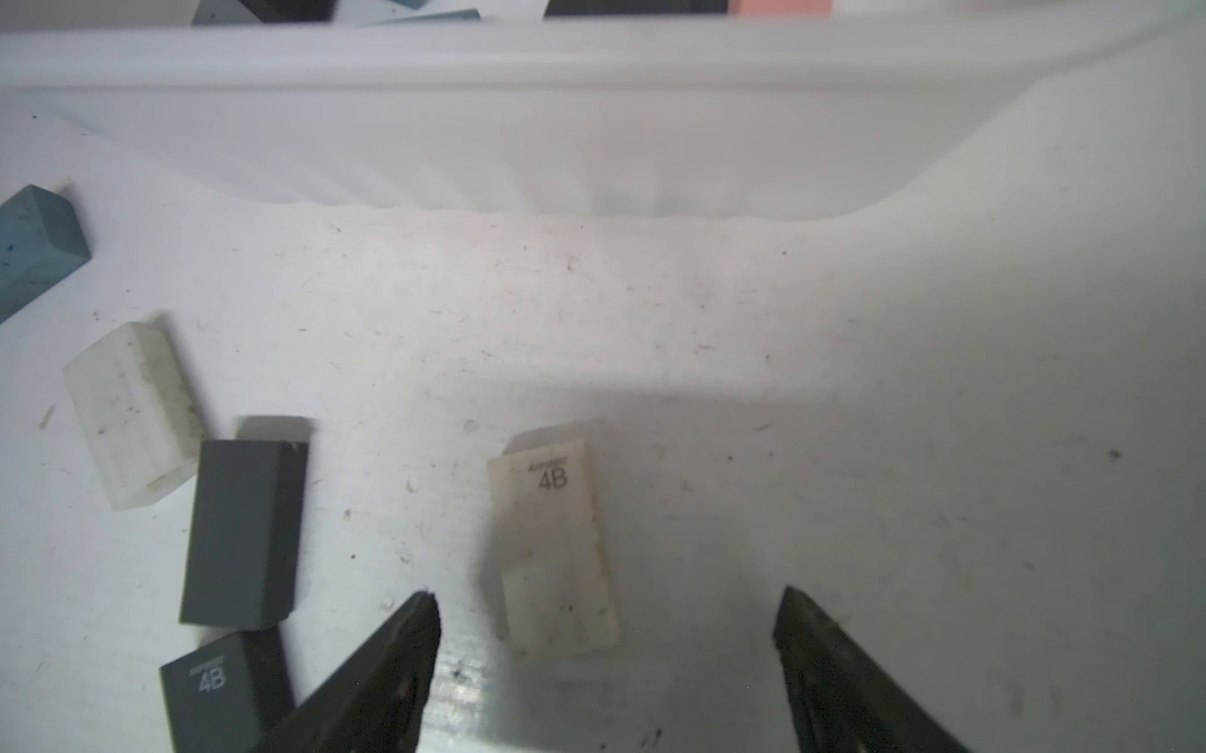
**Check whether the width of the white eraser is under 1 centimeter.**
No

